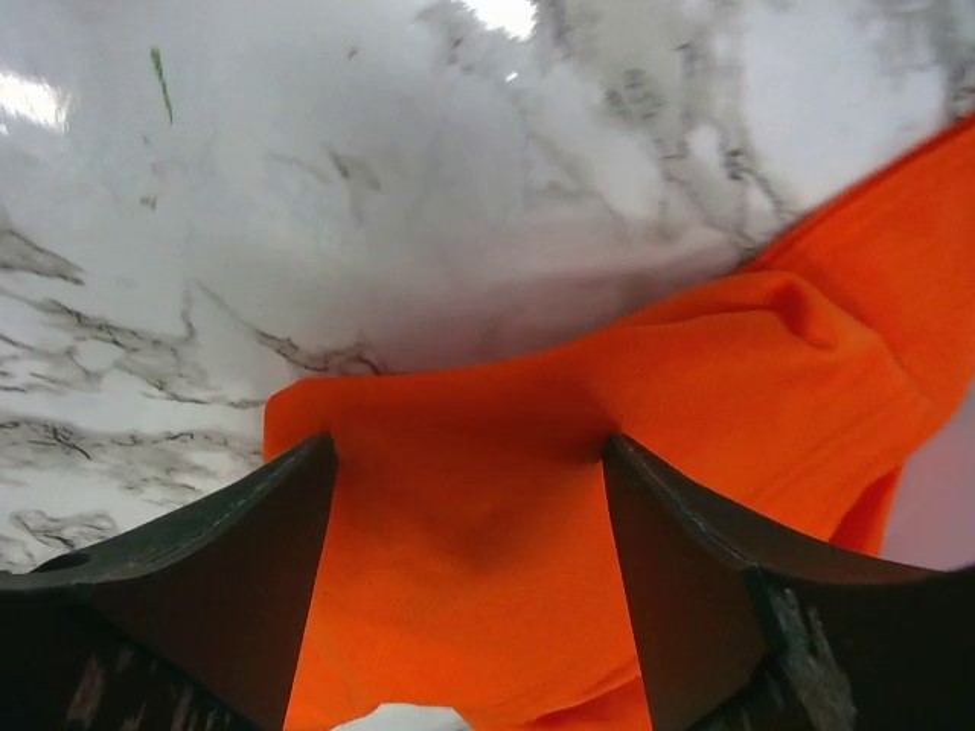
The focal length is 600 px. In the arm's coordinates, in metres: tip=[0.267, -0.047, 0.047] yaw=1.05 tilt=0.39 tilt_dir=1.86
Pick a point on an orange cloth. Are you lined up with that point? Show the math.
Orange cloth: pixel (503, 520)
Spot straight below the gripper: (466, 445)
Error right in the picture ≈ 0.007 m
Error up in the picture ≈ -0.022 m
Picture right, in the arm's axes = (cos(yaw), sin(yaw)) = (cos(1.05), sin(1.05)) = (0.498, 0.867)
Picture up, in the arm's axes = (-sin(yaw), cos(yaw)) = (-0.867, 0.498)
Move = error right × picture right + error up × picture up = 0.007 × (0.498, 0.867) + (-0.022) × (-0.867, 0.498) = (0.023, -0.005) m
Goal = tip + move = (0.267, -0.047) + (0.023, -0.005) = (0.290, -0.052) m
Length of the move = √(0.023² + (-0.005)²) = 0.024 m
Lined up (within 0.02 m)? 0.024 ≥ 0.02, so no
